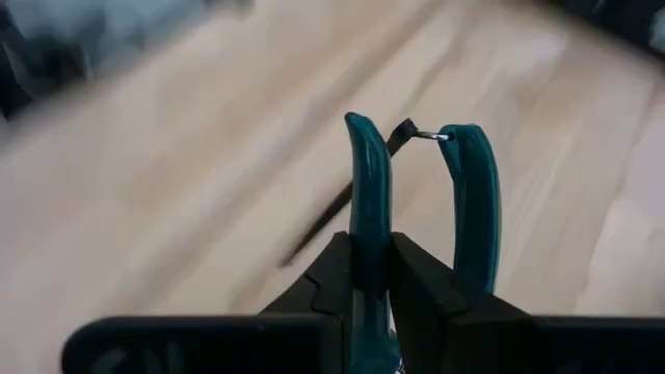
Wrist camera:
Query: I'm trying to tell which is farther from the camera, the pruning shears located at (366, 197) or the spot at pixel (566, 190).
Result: The spot at pixel (566, 190) is deeper.
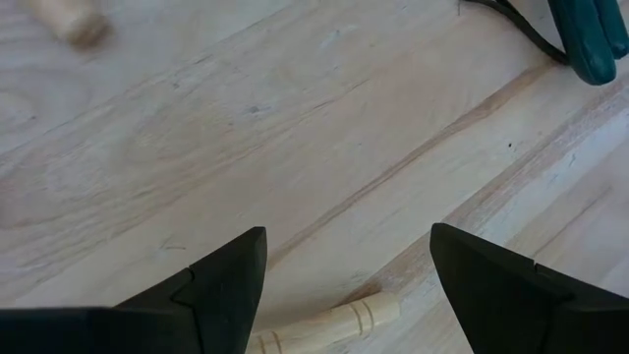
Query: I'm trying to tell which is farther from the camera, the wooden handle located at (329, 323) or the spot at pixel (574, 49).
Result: The spot at pixel (574, 49) is deeper.
